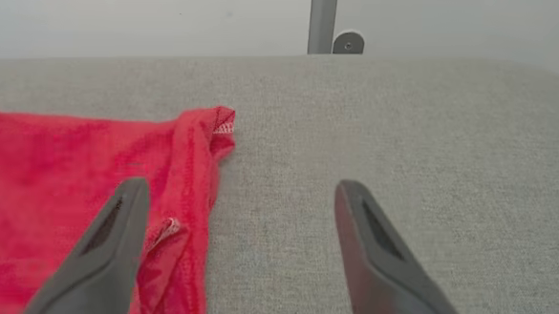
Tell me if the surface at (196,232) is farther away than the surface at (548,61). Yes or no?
No.
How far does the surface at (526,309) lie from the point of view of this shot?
Around 232mm.
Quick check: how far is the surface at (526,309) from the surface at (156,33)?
Around 522mm.
